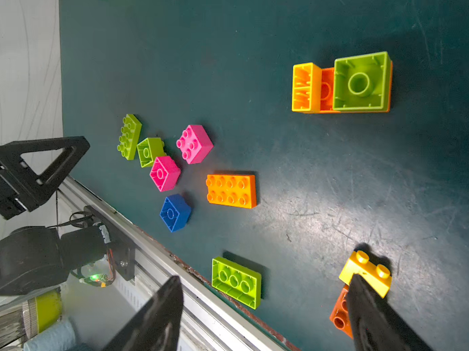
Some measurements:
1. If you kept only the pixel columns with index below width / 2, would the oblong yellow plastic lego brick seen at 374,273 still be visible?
no
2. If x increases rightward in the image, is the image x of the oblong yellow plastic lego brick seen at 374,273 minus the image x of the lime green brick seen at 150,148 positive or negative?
positive
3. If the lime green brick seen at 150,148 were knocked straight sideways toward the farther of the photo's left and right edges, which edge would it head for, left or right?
right
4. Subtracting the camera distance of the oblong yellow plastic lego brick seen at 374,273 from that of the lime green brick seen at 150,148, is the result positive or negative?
positive
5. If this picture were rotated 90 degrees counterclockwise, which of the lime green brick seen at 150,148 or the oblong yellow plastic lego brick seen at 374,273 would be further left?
the lime green brick
